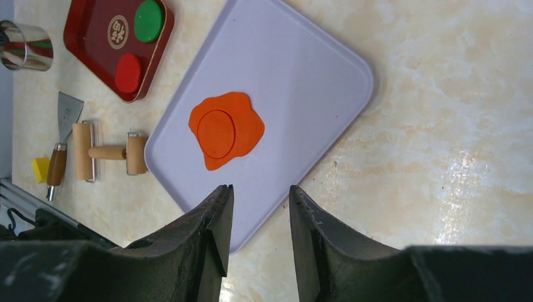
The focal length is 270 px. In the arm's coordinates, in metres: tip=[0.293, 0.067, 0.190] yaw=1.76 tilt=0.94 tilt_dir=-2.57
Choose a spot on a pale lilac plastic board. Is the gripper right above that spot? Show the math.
Pale lilac plastic board: at (269, 56)
Going straight down, the gripper lands at: (333, 167)
Offset right in the picture ≈ -0.078 m
Offset up in the picture ≈ 0.134 m
Picture right, in the arm's axes = (cos(yaw), sin(yaw)) = (cos(1.76), sin(1.76)) = (-0.188, 0.982)
Picture up, in the arm's axes = (-sin(yaw), cos(yaw)) = (-0.982, -0.188)
Move = offset right × picture right + offset up × picture up = -0.078 × (-0.188, 0.982) + 0.134 × (-0.982, -0.188) = (-0.117, -0.102) m
Target = tip + move = (0.293, 0.067) + (-0.117, -0.102) = (0.176, -0.035) m
Length of the move = √((-0.117)² + (-0.102)²) = 0.155 m
Lined up (within 0.02 m)? 0.155 ≥ 0.02, so no
